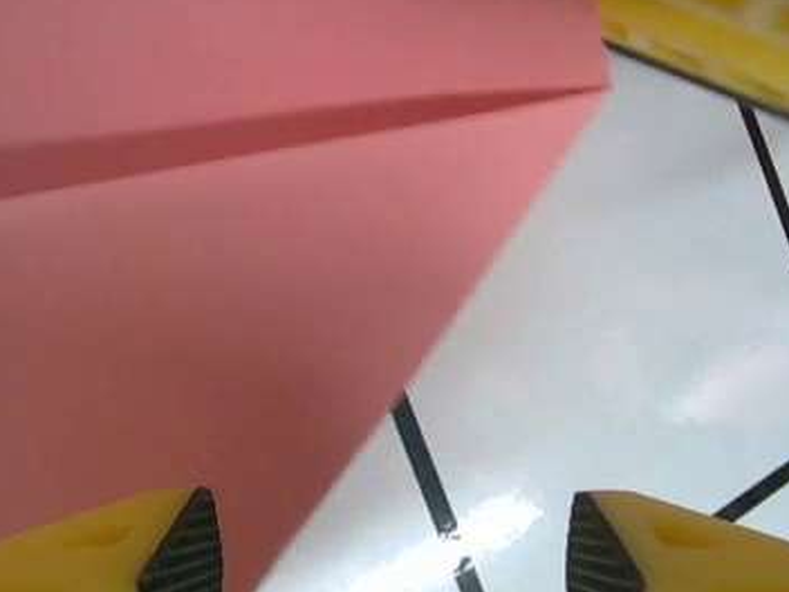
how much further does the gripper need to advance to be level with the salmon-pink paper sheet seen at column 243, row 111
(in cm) Approx. 5.1 cm.
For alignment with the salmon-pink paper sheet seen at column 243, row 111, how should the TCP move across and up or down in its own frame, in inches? Go 0.8 in to the left and 1.1 in up.
